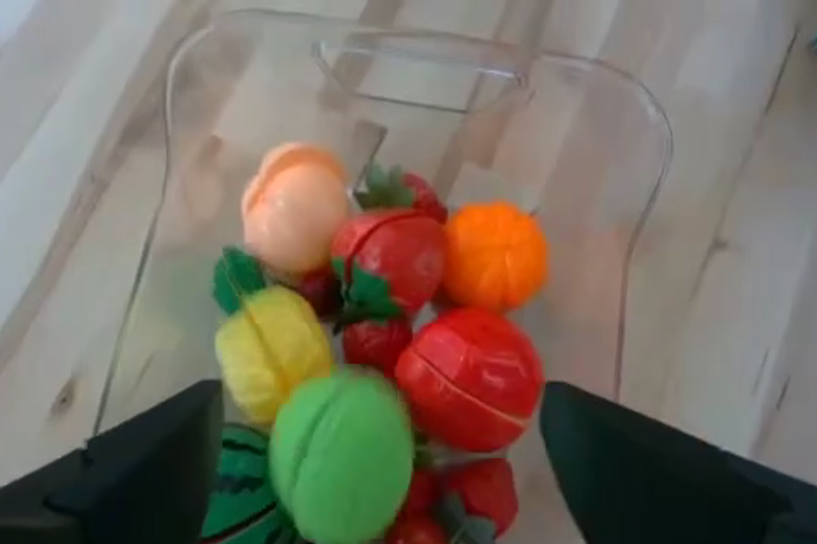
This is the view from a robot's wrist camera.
Operator: To bring the produce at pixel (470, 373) toward the lime green fruit at pixel (342, 430), should the gripper drag it rightward in the image?
Robot: no
Operator: In a horizontally flipped copy of this image, which side of the lime green fruit at pixel (342, 430) would the produce be on, left or right?
Robot: left
